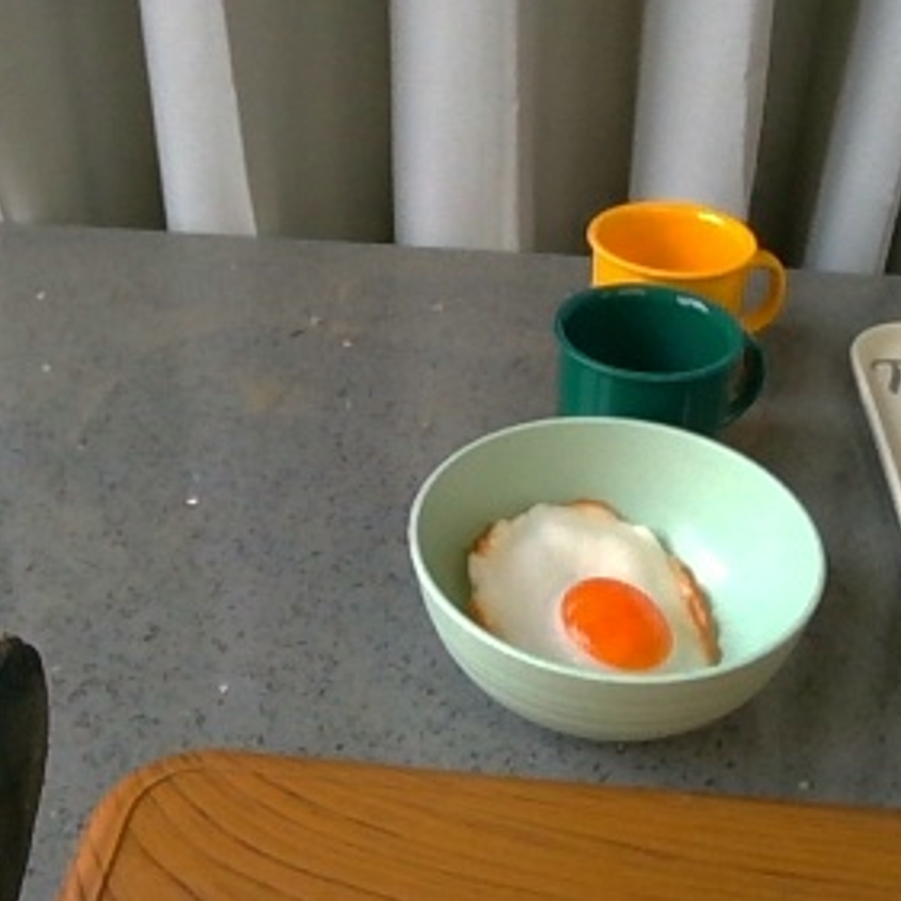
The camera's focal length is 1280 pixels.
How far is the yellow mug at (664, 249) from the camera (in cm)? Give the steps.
Physical span ≈ 9.8 cm
Endpoints: (592, 227), (788, 287)
Span in the image = √((788 − 592)² + (287 − 227)²) = 205 px
Distance from the camera = focal length × physical span / span in the image = 1280 × 9.8 / 205 = 61.2 cm
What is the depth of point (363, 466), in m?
0.534
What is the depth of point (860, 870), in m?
0.354
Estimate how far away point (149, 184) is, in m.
0.748
